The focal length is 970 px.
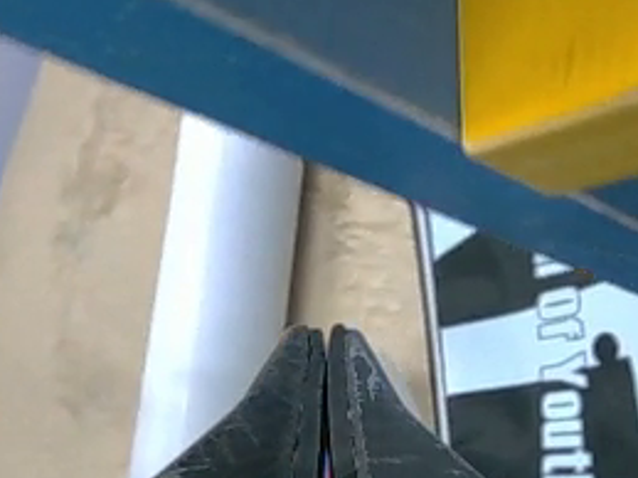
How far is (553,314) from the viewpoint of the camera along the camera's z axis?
35.8 centimetres

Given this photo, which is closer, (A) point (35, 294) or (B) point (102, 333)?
(B) point (102, 333)

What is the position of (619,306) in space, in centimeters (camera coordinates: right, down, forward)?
(10.5, 2.4, 33.7)

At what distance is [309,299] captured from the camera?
0.481m

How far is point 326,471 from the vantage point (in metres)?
0.095

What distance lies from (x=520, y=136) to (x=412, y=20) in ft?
0.038

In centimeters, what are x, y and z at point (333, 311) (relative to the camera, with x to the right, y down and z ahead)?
(0.7, 3.5, 46.7)

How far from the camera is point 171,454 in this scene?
43.0cm

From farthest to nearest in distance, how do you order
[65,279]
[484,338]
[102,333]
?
1. [65,279]
2. [102,333]
3. [484,338]

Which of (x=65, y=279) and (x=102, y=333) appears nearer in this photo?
(x=102, y=333)

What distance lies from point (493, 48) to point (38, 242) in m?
0.669

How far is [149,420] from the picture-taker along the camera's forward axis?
0.446 m

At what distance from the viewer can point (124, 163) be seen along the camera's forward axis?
25.22 inches

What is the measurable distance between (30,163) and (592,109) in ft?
2.375

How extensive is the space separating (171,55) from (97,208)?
2.000 feet

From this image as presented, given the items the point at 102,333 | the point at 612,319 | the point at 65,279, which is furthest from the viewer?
the point at 65,279

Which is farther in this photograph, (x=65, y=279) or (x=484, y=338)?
(x=65, y=279)

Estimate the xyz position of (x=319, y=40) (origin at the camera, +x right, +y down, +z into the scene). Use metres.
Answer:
(0.000, -0.013, 0.063)

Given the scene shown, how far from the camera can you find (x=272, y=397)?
11.0 centimetres

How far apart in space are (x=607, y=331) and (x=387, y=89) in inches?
11.50

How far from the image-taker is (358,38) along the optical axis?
0.066m

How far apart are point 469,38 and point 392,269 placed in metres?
0.377

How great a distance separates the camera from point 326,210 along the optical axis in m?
0.488
